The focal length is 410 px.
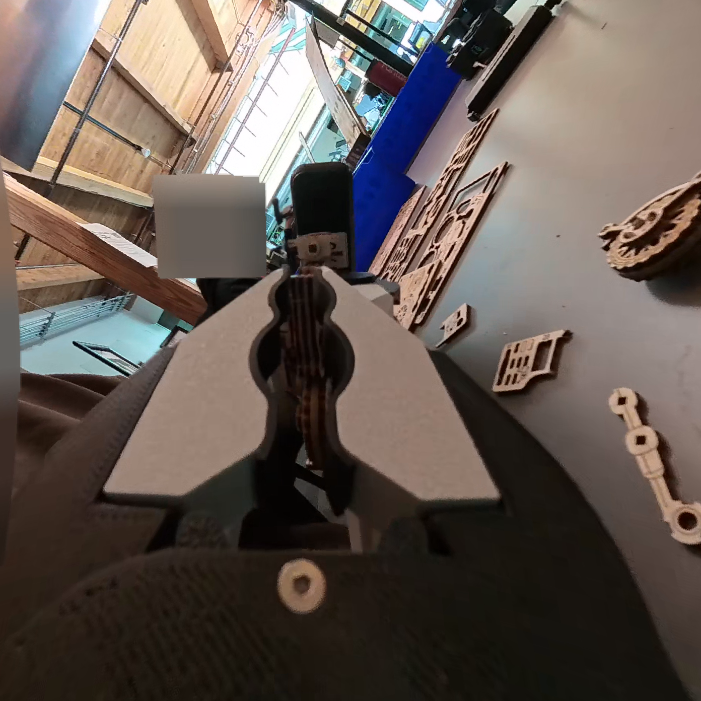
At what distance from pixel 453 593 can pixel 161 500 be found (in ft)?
0.14

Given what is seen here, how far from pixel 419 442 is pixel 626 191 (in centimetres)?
20.1

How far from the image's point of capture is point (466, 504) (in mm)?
69

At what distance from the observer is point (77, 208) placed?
14.036 feet

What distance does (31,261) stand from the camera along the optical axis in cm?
394.7

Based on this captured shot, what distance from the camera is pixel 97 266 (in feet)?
6.30

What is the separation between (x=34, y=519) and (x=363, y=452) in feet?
0.17

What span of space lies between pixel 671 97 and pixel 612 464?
0.625 ft

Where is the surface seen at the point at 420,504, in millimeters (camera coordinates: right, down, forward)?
(10, 23, 68)

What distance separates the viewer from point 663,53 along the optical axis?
0.770ft

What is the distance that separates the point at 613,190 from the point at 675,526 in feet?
0.54

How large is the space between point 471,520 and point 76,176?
15.802ft

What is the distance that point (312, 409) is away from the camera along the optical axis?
14.0 cm

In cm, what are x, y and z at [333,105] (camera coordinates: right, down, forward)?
(-6.9, -88.3, 136.2)

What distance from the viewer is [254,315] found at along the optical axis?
0.10 metres

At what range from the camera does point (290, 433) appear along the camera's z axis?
1.540 ft

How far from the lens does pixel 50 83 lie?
1.92 meters

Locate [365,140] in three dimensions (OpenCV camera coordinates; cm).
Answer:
(3.5, -62.2, 113.9)
